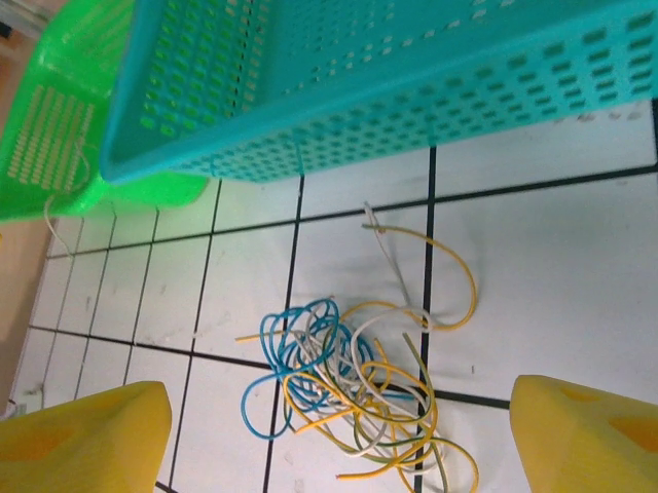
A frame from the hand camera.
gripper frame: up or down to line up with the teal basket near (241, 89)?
up
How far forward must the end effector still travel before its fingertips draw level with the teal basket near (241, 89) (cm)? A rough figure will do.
~27 centimetres
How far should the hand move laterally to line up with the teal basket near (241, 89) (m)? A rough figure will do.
left 0.07 metres
